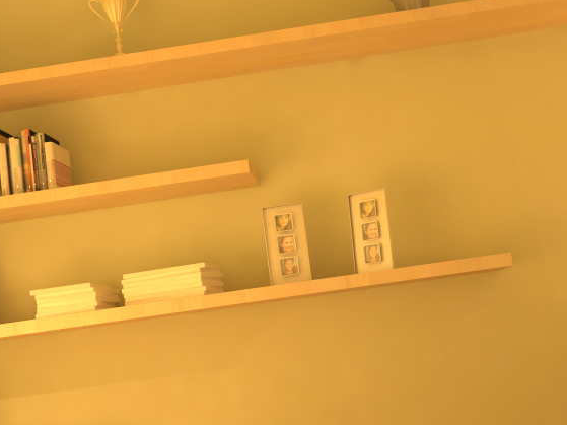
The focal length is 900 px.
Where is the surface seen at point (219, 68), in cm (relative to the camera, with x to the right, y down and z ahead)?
(-22, -49, 304)

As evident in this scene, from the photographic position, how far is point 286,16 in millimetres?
3167

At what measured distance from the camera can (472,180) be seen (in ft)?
9.98

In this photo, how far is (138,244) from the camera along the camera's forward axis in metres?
3.12

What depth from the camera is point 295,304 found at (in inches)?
120

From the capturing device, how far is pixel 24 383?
10.2 ft

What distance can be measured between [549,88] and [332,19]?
0.79 meters

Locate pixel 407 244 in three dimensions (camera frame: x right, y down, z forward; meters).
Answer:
(0.42, 0.11, 3.04)

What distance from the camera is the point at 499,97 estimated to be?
307cm

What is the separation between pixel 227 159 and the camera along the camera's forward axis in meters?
3.13

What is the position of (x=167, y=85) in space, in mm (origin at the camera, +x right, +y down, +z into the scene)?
(-407, -446, 3164)

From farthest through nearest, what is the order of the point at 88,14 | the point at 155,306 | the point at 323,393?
the point at 88,14 → the point at 323,393 → the point at 155,306

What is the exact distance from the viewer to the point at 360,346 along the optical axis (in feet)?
9.88

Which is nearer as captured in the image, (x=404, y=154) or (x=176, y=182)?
(x=176, y=182)

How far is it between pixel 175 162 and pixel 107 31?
1.79ft

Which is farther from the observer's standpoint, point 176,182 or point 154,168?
point 154,168

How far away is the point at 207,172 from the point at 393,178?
66 centimetres

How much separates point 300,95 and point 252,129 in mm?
206

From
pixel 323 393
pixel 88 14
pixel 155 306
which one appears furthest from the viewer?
pixel 88 14

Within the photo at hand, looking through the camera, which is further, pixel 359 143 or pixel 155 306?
pixel 359 143

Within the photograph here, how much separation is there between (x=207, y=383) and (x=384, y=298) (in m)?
0.66

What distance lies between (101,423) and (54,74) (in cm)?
117

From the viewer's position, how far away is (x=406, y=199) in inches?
120
